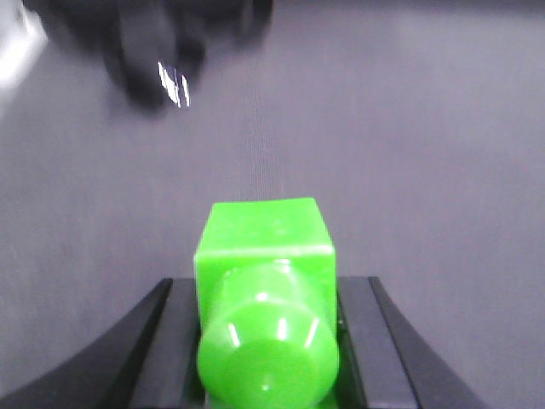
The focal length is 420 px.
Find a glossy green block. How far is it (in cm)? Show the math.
Position in the image: (266, 255)
Opposite edges: (199, 306), (336, 302)
Size in pixels = √((336 − 199)² + (306 − 302)²) = 137 px
Actual size ≈ 3.1 cm
Depth = focal length × actual size / size in pixels = 420 × 3.1 / 137 = 9.5 cm
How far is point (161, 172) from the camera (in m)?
0.451
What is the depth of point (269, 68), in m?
0.597
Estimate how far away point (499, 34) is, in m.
0.707
